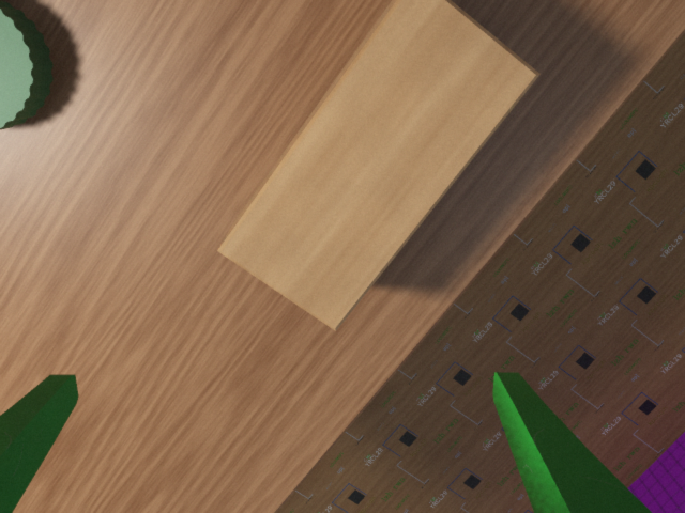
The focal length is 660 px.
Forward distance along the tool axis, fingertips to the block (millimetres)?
140 mm

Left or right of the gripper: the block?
Right

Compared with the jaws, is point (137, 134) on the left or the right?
Left

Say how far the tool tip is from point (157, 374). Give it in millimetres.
241 mm

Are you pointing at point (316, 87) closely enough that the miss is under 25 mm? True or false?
False

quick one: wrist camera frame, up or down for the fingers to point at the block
Up

